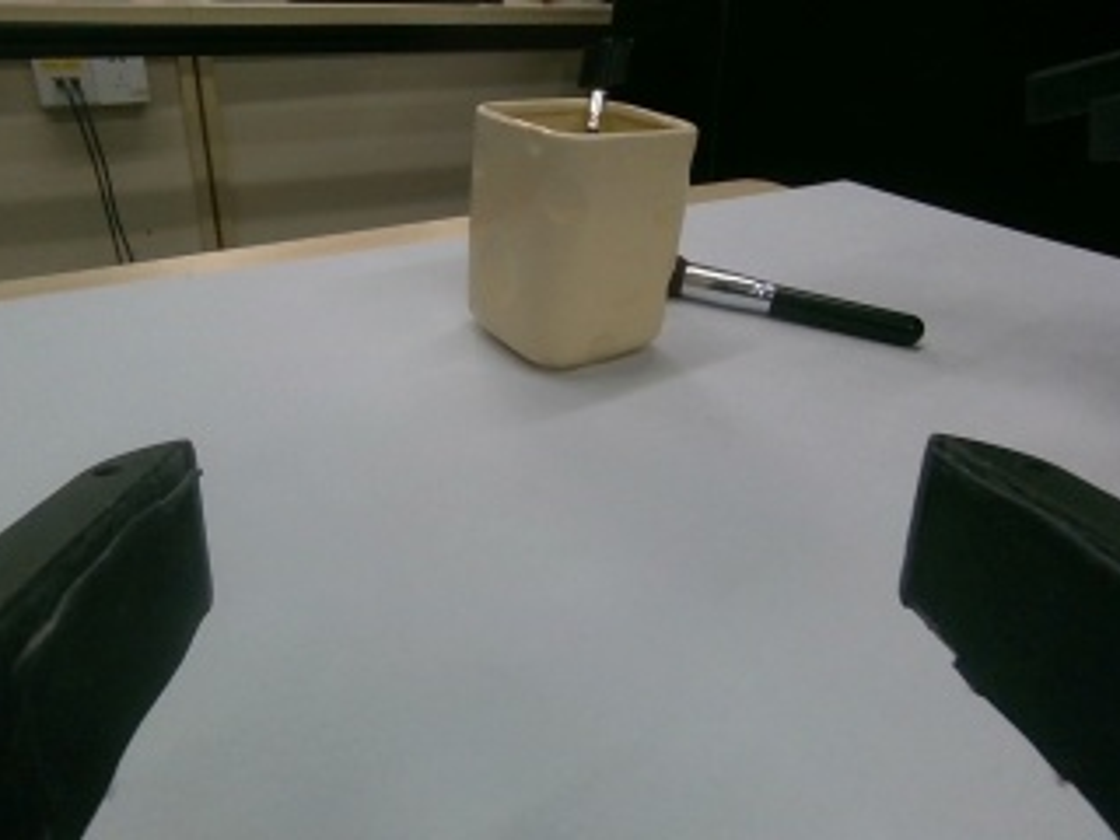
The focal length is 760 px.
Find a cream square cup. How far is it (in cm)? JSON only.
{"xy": [575, 190], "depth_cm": 30.9}
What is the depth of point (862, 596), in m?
0.24
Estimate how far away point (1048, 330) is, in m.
0.43
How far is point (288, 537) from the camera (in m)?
0.25
